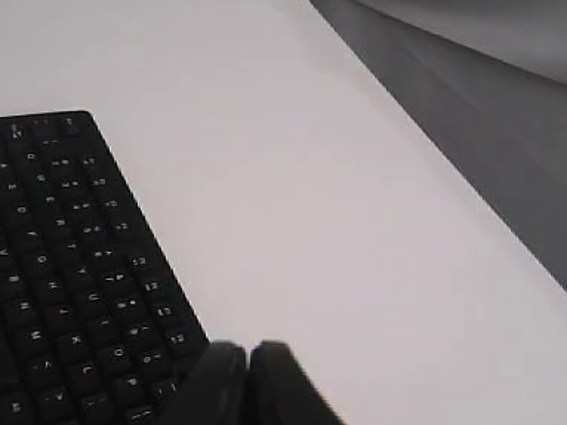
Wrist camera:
Where along the depth axis is the point at (258, 363), counting from the camera, in inches? Number only.
=> 4.2
Am I right that the point at (412, 369) is closer to the camera than the point at (200, 49), or not? Reply YES or NO.
=> YES
Can you tell how far the point at (9, 391) is from the camera, in inches? Number only.
=> 13.8
Which has the lower depth value, the point at (526, 99) or the point at (284, 322)?
=> point at (284, 322)
Check whether the distance from the camera to the point at (234, 48) exceeds 40 in. Reply YES or NO.
=> NO
